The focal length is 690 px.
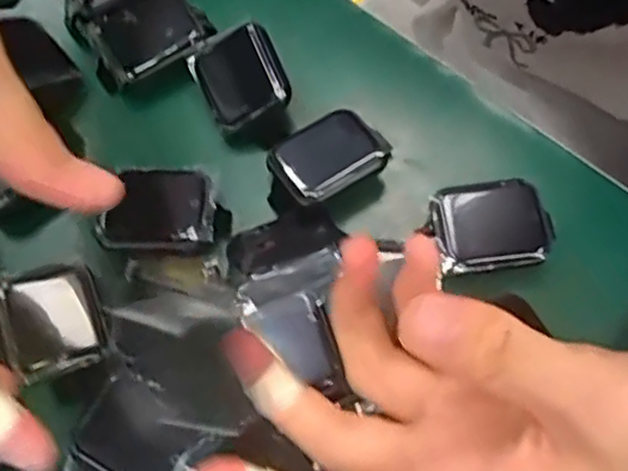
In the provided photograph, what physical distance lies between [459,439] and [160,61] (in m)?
0.20

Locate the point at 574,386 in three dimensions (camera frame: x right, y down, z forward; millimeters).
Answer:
(59, 34, 154)

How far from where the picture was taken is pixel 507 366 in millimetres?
161

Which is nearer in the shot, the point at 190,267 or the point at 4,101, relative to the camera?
the point at 4,101

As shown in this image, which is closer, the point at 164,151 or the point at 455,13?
the point at 164,151

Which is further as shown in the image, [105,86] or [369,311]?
[105,86]

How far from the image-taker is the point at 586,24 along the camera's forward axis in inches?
11.92

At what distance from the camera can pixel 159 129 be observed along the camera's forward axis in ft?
1.01

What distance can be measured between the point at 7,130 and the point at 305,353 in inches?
5.02

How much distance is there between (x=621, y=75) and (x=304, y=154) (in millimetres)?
175

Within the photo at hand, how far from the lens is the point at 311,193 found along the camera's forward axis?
0.27 m

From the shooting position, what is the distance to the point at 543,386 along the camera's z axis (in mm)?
157

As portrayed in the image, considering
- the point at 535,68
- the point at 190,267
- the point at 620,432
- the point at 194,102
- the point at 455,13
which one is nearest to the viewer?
the point at 620,432

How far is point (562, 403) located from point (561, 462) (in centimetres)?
1.9

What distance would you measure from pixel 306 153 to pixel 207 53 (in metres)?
0.07

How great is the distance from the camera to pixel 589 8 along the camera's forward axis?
11.49 inches

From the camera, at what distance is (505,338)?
0.16m

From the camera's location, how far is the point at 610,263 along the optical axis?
318 millimetres

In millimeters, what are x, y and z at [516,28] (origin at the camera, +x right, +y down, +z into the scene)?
(112, -115, 377)

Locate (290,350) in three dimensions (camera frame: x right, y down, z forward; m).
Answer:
(-0.009, 0.042, 0.249)

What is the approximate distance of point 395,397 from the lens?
210mm

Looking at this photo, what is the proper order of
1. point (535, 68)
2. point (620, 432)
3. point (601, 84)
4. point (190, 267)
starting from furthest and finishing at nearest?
1. point (535, 68)
2. point (601, 84)
3. point (190, 267)
4. point (620, 432)

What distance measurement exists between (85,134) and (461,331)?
0.681 ft
